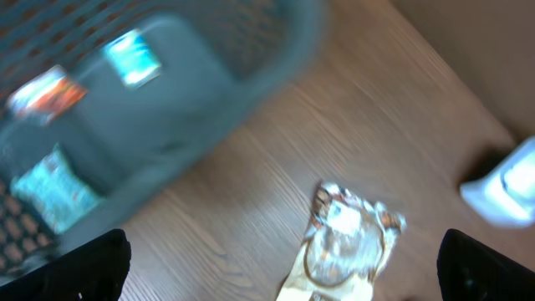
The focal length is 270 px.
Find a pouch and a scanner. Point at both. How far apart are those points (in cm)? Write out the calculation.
Pouch: at (344, 242), depth ≈ 43.8 cm
Scanner: at (506, 184), depth ≈ 42.8 cm
Difference in the image plane ≈ 27.3 cm
Depth difference = 43.8 - 42.8 = 1.0 cm
Total distance = √(difference in the image plane² + depth difference²) = √(27.3² + 1.0²) = 27.3 cm
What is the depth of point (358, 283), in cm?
43.1
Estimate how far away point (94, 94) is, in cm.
41.5
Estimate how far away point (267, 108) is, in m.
0.477
